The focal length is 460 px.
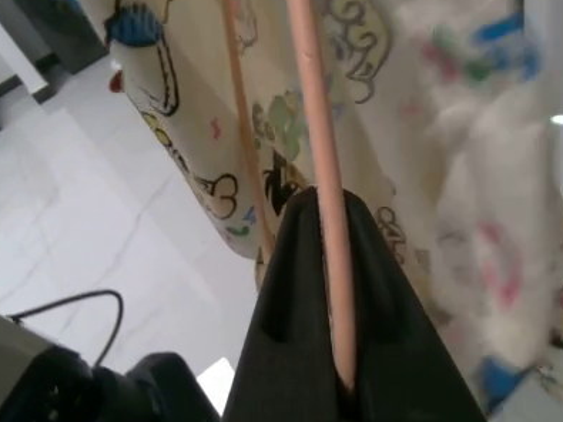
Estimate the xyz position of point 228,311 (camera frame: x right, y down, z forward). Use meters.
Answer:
(-0.162, 0.304, 1.400)

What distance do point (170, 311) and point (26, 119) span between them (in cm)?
226.8

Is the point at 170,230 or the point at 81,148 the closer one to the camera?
the point at 170,230

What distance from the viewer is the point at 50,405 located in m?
0.350

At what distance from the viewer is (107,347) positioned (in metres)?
1.474

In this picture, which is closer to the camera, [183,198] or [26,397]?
[26,397]

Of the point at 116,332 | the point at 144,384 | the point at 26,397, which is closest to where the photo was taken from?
the point at 26,397

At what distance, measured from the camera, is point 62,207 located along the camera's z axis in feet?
7.000

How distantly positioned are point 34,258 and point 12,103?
77.78 inches

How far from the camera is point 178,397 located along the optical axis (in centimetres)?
45.5

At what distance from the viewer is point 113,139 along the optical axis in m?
2.402

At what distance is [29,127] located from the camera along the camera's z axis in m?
2.932

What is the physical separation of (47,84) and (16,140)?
0.527 m

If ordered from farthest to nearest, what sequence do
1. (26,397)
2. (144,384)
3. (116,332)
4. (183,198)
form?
1. (183,198)
2. (116,332)
3. (144,384)
4. (26,397)

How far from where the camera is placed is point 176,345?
1380 mm

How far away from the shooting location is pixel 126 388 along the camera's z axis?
420 mm

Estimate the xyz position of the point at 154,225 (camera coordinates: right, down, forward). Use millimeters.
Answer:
(-496, 57, 1795)

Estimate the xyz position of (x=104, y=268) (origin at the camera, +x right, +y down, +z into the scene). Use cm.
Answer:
(-66.8, 21.7, 173.2)

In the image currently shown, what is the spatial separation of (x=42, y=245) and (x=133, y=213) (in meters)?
0.456

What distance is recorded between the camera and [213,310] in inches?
56.12

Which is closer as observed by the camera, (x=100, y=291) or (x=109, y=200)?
(x=100, y=291)

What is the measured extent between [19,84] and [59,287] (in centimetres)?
229.5

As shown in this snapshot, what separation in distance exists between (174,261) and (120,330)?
0.288m
